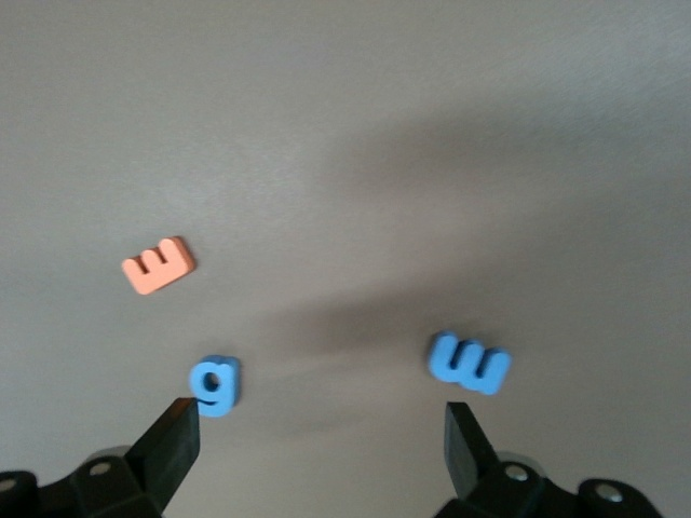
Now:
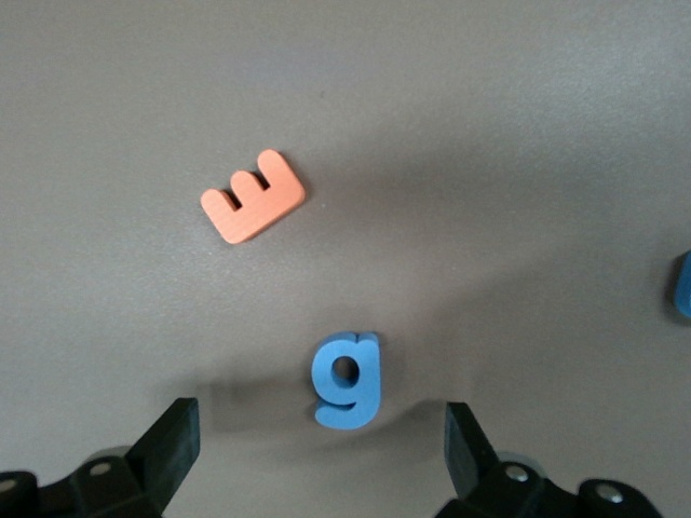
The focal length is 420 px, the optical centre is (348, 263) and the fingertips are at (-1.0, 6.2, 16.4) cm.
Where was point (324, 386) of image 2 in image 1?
[197, 390]
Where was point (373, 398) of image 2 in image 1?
[228, 398]
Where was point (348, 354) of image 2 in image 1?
[212, 371]
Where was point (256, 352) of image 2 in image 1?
[157, 367]
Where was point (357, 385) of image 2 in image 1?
[219, 390]
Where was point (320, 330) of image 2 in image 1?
[198, 353]
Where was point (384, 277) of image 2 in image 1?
[243, 321]
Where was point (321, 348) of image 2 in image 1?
[195, 366]
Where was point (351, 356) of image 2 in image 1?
[214, 372]
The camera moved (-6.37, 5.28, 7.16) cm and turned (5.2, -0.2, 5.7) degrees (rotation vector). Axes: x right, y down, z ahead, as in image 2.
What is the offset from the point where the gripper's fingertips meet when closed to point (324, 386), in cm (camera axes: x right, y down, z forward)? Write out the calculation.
Same point in image 1: (197, 390)
Lens distortion: small
Without the rotation = (197, 390) rotated by (-5.2, 0.2, -5.7) degrees = (209, 448)
Disparity in x = 209 − 324 = -115 px
Pixels from centre = 209 − 348 = -139 px
Depth = (focal length × move right − pixels from centre × move ahead) ÷ disparity = (420 × (-6.37) − (-139) × 7.16) ÷ (-115) = (-2675.4 − (-995.24)) ÷ (-115) = -1680.16 ÷ (-115) = 14.6 cm
Right of the camera = (x − centre x) × depth ÷ focal length = (324 − 348) × 14.6 ÷ 420 = -0.8 cm
Down from the camera = (y − centre y) × depth ÷ focal length = (386 − 263) × 14.6 ÷ 420 = 4.3 cm
From the fingertips = (right, down, depth) − fingertips = (-0.8, 4.3, 14.6) − (-1.0, 6.2, 16.4) = (0.2, -1.9, -1.8) cm
Between the fingers? no
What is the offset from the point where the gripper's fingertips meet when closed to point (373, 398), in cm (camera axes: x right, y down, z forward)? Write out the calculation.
Same point in image 1: (228, 398)
Lens distortion: small
Without the rotation = (228, 398) rotated by (-5.2, 0.2, -5.7) degrees = (242, 453)
Disparity in x = 242 − 373 = -131 px
Pixels from centre = 242 − 348 = -106 px
Depth = (focal length × move right − pixels from centre × move ahead) ÷ disparity = (420 × (-6.37) − (-106) × 7.16) ÷ (-131) = (-2675.4 − (-758.96)) ÷ (-131) = -1916.44 ÷ (-131) = 14.6 cm
Right of the camera = (x − centre x) × depth ÷ focal length = (373 − 348) × 14.6 ÷ 420 = 0.9 cm
Down from the camera = (y − centre y) × depth ÷ focal length = (398 − 263) × 14.6 ÷ 420 = 4.7 cm
From the fingertips = (right, down, depth) − fingertips = (0.9, 4.7, 14.6) − (-1.0, 6.2, 16.4) = (1.9, -1.5, -1.8) cm
Between the fingers? maybe
